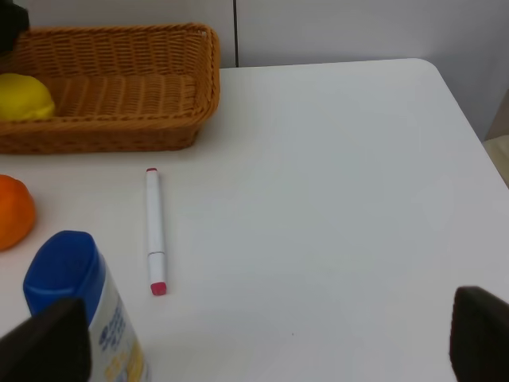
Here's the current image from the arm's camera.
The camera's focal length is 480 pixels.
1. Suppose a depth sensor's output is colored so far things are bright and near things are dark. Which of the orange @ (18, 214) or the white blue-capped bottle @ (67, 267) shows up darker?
The white blue-capped bottle.
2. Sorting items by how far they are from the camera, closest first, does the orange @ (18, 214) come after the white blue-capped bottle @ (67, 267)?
Yes.
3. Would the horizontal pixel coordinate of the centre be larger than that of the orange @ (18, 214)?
Yes.
